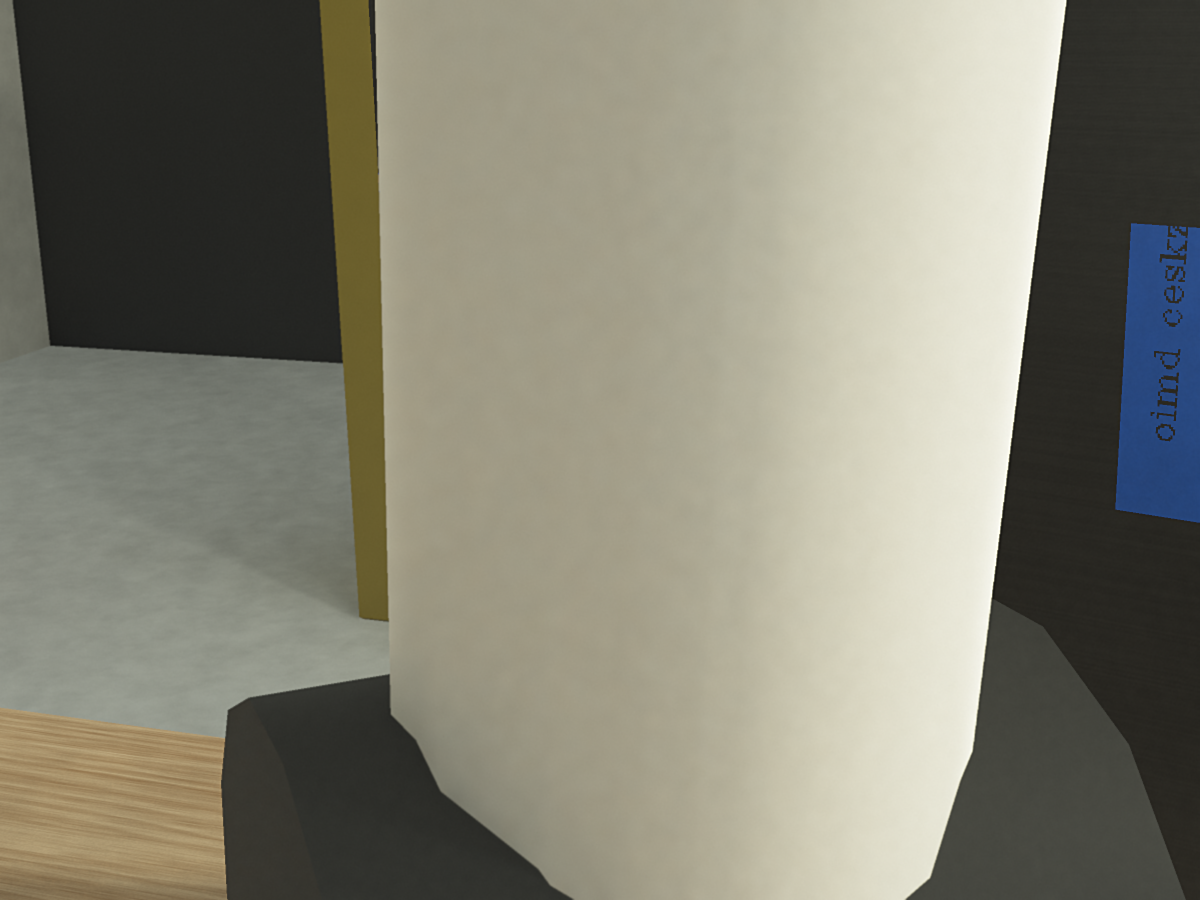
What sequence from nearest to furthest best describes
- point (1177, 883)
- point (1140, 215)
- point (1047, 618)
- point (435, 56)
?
point (435, 56) < point (1177, 883) < point (1140, 215) < point (1047, 618)

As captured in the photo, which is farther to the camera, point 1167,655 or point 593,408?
point 1167,655

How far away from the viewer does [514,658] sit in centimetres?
16.9

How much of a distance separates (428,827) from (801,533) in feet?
0.161

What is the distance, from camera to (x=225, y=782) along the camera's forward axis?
0.225 metres

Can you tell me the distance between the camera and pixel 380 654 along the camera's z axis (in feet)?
8.595

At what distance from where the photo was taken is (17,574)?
9.830ft

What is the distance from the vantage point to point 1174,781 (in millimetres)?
316

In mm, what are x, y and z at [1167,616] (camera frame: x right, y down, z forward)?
(97, 28, 310)

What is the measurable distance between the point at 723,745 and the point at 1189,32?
17.1 cm

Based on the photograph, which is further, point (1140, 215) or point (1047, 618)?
point (1047, 618)

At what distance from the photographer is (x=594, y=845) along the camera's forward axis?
172 mm

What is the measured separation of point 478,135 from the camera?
15.2 cm

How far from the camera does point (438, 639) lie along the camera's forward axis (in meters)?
0.175

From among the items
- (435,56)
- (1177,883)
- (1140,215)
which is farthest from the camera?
(1140,215)

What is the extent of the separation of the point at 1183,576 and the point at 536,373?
18.5 centimetres

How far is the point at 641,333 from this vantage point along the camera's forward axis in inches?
5.96

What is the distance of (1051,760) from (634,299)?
0.260 ft

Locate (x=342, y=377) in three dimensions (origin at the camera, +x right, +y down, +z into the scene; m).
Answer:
(-0.613, -0.172, 4.309)

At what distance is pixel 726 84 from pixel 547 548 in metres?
0.045

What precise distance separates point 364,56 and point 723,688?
2.437 metres

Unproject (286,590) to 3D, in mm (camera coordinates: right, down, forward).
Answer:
(-500, 224, 2890)

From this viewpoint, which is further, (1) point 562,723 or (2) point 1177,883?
(2) point 1177,883
